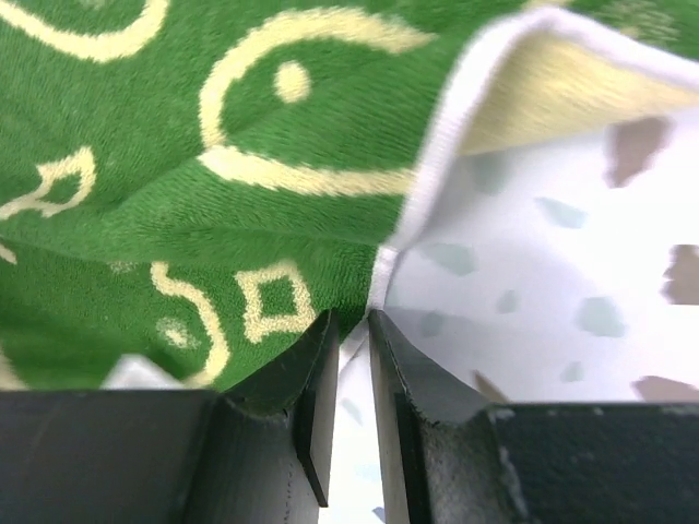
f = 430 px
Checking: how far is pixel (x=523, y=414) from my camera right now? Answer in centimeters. 3.3
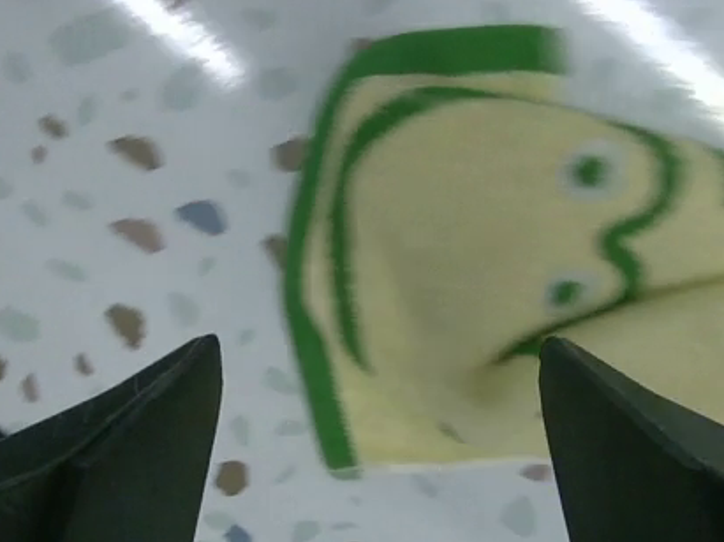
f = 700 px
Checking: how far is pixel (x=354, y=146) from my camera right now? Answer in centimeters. 20.7
